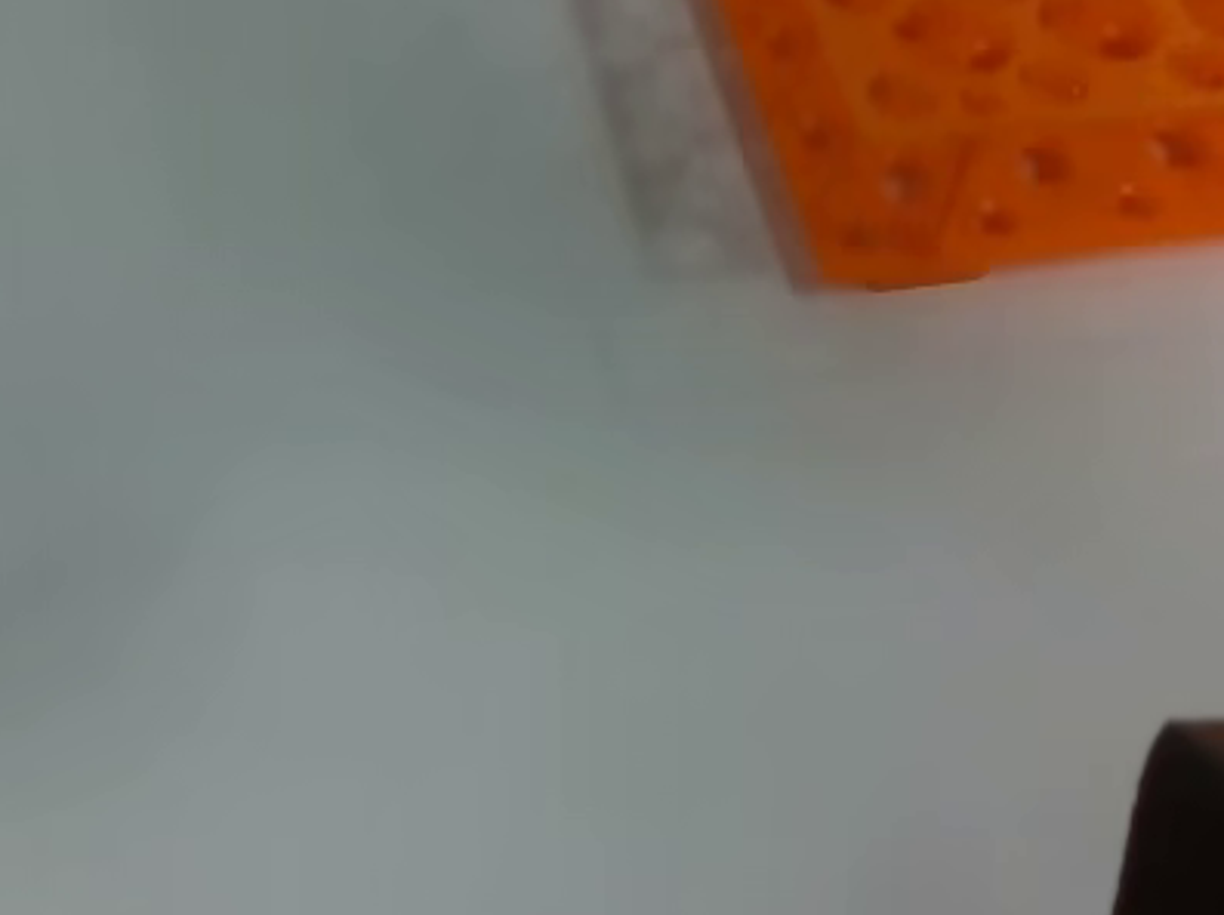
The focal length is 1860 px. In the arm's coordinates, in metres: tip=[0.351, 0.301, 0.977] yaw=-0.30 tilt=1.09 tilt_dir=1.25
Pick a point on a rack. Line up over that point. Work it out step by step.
Rack: at (1028, 26)
Going straight down, the gripper lands: below the image
Offset right in the image ≈ 0.158 m
Offset up in the image ≈ 0.291 m
Image right, in the arm's axes = (cos(yaw), sin(yaw)) = (cos(-0.30), sin(-0.30)) = (0.955, -0.296)
Image up, in the arm's axes = (-sin(yaw), cos(yaw)) = (0.296, 0.955)
Move = offset right × image right + offset up × image up = 0.158 × (0.955, -0.296) + 0.291 × (0.296, 0.955) = (0.237, 0.231) m
Goal = tip + move = (0.351, 0.301) + (0.237, 0.231) = (0.588, 0.532) m
Length of the move = √(0.237² + 0.231²) = 0.331 m
Lined up before moving (within 0.02 m)? 0.331 ≥ 0.02, so no
